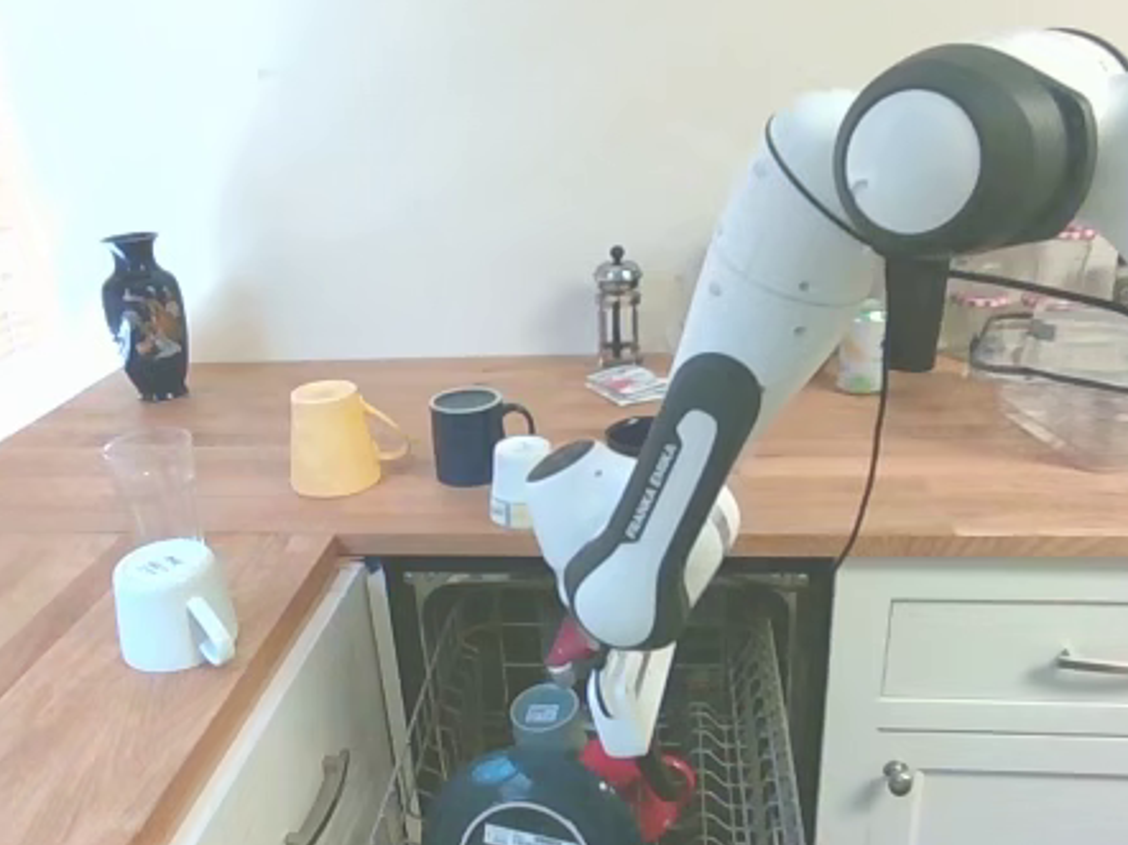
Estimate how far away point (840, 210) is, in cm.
60.2
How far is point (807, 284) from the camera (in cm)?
63.1
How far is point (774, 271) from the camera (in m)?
0.63
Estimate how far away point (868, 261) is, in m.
0.63
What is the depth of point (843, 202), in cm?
60.0
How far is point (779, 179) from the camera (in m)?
0.61
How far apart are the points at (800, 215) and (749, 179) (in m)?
0.05
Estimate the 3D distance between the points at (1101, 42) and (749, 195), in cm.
20.1
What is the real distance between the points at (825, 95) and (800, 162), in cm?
4.5
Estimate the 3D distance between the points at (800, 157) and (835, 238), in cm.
5.4
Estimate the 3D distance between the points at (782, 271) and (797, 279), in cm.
1.1
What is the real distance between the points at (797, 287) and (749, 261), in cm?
3.5
